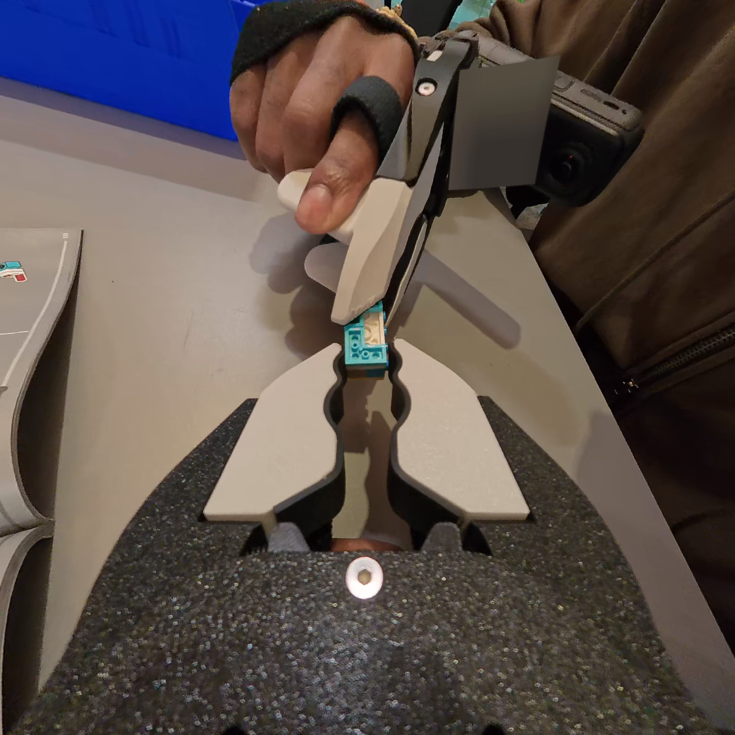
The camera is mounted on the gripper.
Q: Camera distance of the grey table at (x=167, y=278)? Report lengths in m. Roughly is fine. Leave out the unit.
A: 0.19
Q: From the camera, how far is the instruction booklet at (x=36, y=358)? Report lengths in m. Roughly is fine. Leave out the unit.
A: 0.13
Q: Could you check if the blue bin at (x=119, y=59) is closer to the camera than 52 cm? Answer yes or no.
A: Yes.
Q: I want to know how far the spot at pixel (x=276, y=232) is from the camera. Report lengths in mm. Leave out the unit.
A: 239
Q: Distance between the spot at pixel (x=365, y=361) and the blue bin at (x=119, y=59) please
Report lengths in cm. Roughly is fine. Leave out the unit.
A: 32
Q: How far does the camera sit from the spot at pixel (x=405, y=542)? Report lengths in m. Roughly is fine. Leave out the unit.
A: 0.15
